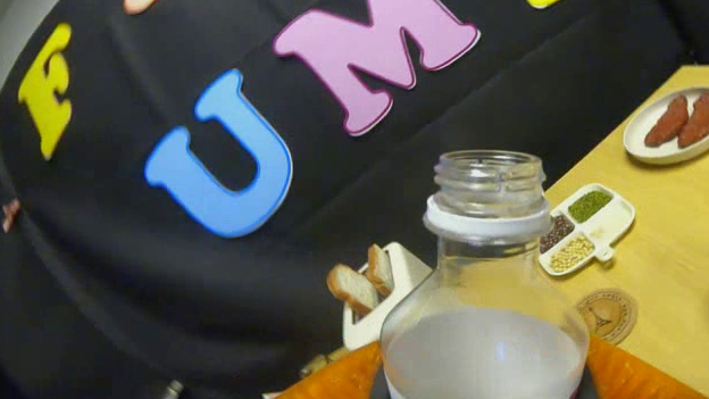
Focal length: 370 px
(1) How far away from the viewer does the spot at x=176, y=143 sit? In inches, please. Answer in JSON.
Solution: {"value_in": 29.6}
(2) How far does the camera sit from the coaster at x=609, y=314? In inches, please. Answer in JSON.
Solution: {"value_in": 12.4}
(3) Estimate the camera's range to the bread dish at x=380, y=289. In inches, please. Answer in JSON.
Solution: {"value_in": 17.7}
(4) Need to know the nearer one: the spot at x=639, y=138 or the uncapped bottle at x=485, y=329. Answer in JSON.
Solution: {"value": "uncapped bottle at x=485, y=329"}
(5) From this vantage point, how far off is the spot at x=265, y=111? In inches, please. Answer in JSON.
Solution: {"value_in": 28.6}
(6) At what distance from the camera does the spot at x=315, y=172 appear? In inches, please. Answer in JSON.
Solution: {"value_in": 29.2}
